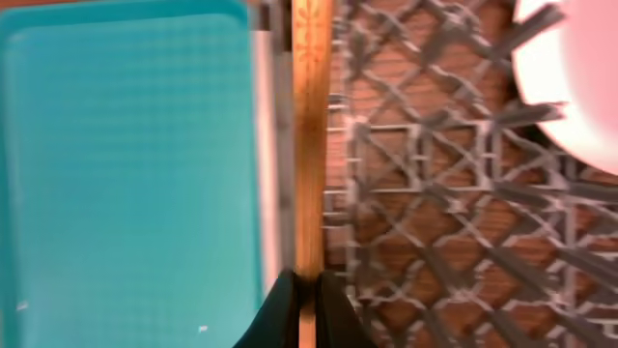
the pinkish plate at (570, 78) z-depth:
0.203 m
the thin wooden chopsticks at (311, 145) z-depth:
0.073 m
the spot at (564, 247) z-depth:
0.237 m
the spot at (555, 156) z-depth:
0.235 m
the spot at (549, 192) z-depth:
0.236 m
